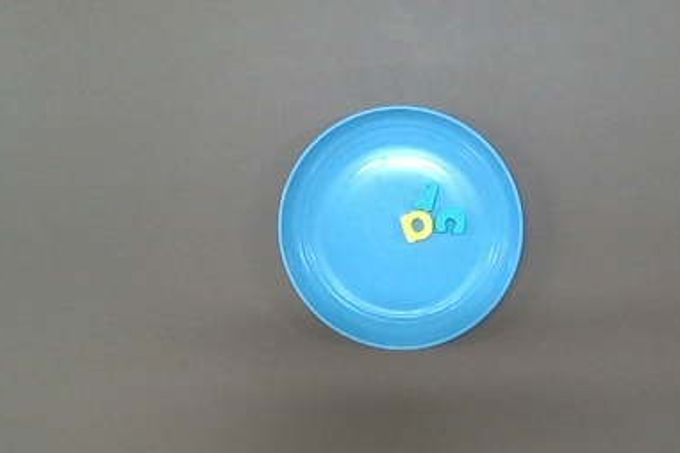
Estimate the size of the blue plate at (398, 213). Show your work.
Actual size ≈ 19.6 cm
Edges: (279, 228), (522, 228)
Size in the image = 522 - 279 = 243 px
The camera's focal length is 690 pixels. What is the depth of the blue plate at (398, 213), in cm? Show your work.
Depth = focal length · actual size / size in the image = 690 · 19.6 / 243 = 55.7 cm
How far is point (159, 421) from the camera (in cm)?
61.2
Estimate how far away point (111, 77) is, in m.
0.574
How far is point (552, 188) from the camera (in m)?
0.569
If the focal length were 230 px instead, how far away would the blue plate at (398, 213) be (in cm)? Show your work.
Depth = focal length · actual size / size in the image = 230 · 19.6 / 243 = 18.6 cm
